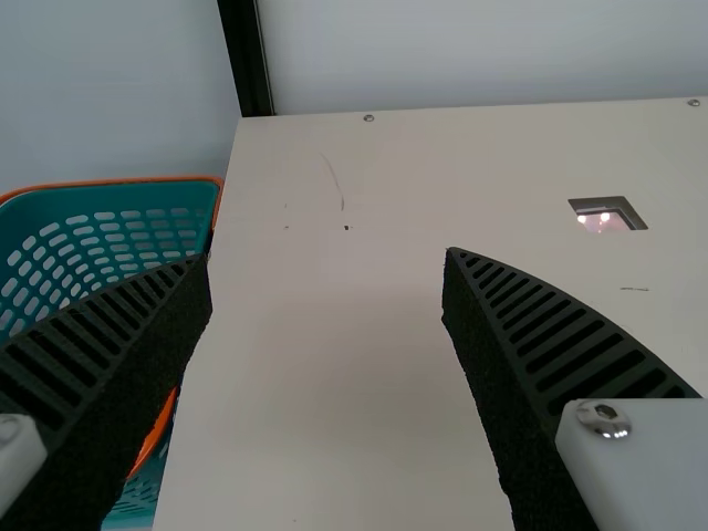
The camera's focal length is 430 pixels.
the surface at [271, 132] rearward offset from the surface at [127, 456] (centimeters) ... 45.6
farther object (the surface at [507, 446] | the surface at [628, 511]) ... surface at [507, 446]
farther one between the surface at [65, 34] and the surface at [425, 269] ... surface at [65, 34]
viewer distance to the surface at [542, 152] (centimeters) ... 50.7
